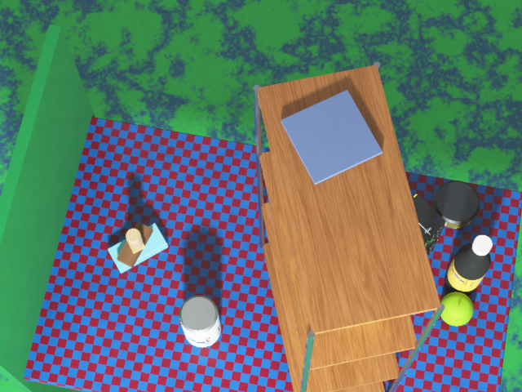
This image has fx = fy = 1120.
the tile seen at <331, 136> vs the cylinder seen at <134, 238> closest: The tile
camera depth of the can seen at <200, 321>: 1.90 m
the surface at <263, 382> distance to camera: 1.99 m
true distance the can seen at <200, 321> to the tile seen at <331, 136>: 0.61 m
